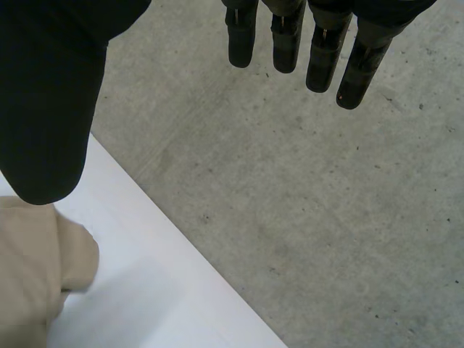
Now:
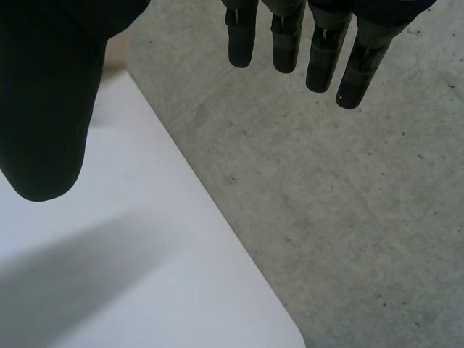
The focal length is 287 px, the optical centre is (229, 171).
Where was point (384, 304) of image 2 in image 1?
[377, 316]
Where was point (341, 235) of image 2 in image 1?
[322, 255]
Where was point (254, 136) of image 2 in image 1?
[221, 172]
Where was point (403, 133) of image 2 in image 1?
[357, 148]
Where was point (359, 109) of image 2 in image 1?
[315, 132]
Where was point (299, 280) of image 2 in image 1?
[290, 308]
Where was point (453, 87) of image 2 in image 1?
[391, 100]
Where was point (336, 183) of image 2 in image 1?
[306, 205]
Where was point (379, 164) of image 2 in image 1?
[342, 180]
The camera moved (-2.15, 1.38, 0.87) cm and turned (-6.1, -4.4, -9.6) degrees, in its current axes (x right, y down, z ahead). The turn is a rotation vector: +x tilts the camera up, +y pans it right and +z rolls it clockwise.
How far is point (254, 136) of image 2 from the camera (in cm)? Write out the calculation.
In image 1: (221, 172)
Lens distortion: small
Corrected for the turn = (221, 172) rotated by (6.1, 4.4, 9.6) degrees = (246, 142)
Shift in x = 246 − 254 = -8 px, too small to triangulate
Estimated depth ≈ 68.7 cm
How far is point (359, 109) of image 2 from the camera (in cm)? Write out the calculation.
In image 1: (315, 132)
Lens distortion: small
Corrected for the turn = (315, 132) rotated by (6.1, 4.4, 9.6) degrees = (350, 117)
Shift in x = 350 − 359 = -9 px, too small to triangulate
Estimated depth ≈ 61.0 cm
